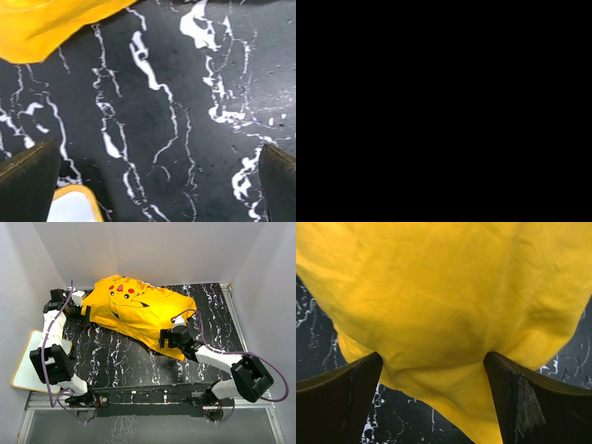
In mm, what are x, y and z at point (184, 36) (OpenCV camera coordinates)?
(30, -63, 283)

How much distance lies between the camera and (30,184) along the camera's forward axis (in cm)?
11.9

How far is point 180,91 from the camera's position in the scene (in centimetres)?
29.5

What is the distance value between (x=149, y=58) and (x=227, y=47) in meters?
0.066

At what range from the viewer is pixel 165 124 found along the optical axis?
303 mm

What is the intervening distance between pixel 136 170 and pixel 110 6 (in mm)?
153

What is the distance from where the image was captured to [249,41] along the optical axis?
0.920 ft

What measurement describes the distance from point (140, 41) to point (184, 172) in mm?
126

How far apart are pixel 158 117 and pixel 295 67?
126mm

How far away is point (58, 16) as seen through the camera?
0.197 m

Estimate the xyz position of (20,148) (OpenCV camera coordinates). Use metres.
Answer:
(-0.117, 0.034, 0.316)

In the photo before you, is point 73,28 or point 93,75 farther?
point 93,75

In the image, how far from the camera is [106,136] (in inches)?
12.14

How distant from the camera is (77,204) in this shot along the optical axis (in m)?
0.291

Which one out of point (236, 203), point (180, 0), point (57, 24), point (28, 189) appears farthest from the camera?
point (236, 203)

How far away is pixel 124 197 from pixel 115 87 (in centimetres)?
10.5

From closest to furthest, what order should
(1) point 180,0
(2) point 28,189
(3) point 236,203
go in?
(2) point 28,189 → (1) point 180,0 → (3) point 236,203

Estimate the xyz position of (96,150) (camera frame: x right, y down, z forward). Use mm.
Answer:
(-47, 36, 312)

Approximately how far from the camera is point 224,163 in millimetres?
309

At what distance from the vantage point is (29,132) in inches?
12.26

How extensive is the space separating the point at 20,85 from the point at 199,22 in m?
0.165

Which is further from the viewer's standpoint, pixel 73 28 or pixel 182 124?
pixel 182 124

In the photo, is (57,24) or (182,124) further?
(182,124)
